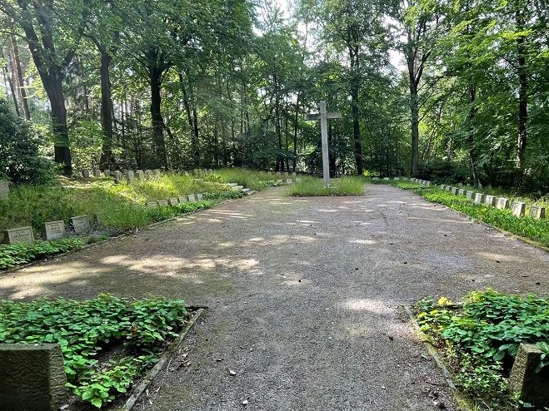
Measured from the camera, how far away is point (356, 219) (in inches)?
336

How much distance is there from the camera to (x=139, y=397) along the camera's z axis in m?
2.29

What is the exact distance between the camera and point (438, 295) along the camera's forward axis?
358 cm

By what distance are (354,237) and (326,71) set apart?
22812 mm

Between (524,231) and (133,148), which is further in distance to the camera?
(133,148)

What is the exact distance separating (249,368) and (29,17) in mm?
10540

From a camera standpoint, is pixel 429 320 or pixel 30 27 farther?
pixel 30 27

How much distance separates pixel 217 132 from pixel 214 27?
35.2ft

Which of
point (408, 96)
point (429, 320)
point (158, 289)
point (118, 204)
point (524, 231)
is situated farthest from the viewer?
point (408, 96)

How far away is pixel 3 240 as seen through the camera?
6.40 meters

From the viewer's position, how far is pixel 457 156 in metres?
25.2

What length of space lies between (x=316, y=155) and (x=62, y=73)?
18694 millimetres

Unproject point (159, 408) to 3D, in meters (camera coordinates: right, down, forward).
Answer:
(-0.72, 1.30, 2.20)

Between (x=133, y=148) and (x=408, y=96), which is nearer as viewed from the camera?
(x=133, y=148)

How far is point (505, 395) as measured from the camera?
1935 millimetres

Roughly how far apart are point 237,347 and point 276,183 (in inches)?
694

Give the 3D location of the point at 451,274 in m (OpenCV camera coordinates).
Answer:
(2.39, 0.93, 4.25)

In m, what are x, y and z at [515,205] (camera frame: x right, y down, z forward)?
(5.99, 0.01, 7.75)

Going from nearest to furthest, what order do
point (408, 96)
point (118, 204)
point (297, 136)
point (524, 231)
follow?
1. point (524, 231)
2. point (118, 204)
3. point (408, 96)
4. point (297, 136)

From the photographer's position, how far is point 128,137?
1724 centimetres

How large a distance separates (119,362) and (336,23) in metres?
27.6

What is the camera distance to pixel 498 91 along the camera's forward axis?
11925mm

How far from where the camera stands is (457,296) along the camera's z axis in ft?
11.5
